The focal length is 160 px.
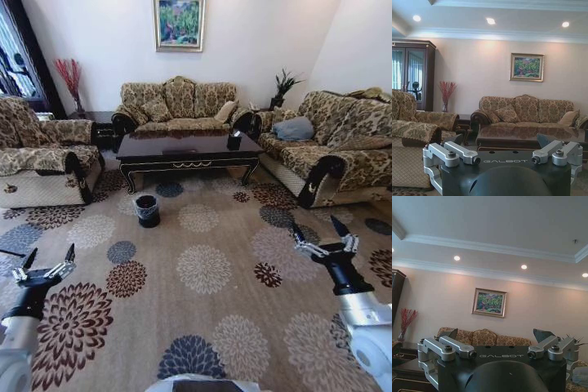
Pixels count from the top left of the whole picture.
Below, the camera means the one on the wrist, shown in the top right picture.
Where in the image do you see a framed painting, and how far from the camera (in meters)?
[527, 67], 3.825 meters

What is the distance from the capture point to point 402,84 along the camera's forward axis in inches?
135.77

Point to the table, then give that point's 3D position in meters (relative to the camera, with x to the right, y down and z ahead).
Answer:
(524, 136), at (0.400, 0.454, 1.882)

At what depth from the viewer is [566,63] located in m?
3.826

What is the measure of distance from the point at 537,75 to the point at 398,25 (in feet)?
10.839

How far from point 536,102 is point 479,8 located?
2214 mm

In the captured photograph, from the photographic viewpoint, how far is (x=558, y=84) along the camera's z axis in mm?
3832

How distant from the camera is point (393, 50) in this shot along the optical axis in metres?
3.465

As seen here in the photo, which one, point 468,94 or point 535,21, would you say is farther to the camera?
point 468,94

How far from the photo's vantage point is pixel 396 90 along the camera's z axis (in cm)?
202.2

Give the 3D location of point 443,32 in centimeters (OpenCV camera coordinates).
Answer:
(-109.0, -156.5, 384.3)

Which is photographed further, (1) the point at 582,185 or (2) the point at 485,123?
(2) the point at 485,123

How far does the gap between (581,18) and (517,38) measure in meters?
1.355

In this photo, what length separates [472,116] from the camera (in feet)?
9.490

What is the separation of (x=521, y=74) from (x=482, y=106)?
121.4 cm

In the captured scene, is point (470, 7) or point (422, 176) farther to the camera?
point (470, 7)

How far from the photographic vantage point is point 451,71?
3857 mm

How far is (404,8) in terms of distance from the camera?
3014 millimetres

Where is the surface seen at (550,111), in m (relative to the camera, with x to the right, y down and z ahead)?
(1.306, 0.298, 3.474)
